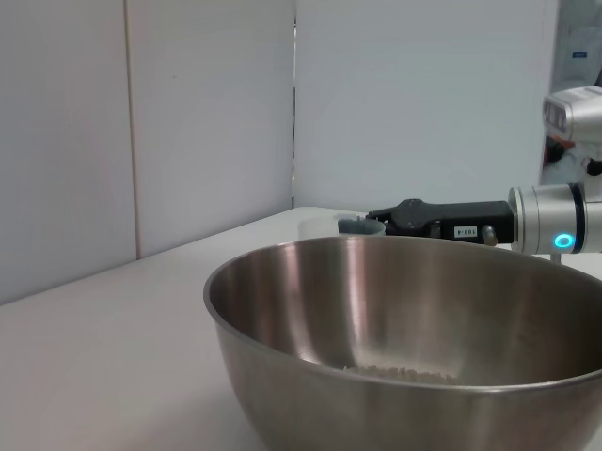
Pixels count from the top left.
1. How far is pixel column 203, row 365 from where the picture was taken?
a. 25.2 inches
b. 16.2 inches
b
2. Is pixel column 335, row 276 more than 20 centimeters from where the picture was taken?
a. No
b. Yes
b
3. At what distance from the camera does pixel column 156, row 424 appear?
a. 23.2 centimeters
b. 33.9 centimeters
b
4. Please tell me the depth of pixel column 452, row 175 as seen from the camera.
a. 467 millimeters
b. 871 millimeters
b
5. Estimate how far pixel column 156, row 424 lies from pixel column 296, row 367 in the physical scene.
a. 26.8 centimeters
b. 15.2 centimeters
b
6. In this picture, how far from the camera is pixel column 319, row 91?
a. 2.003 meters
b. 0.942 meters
b
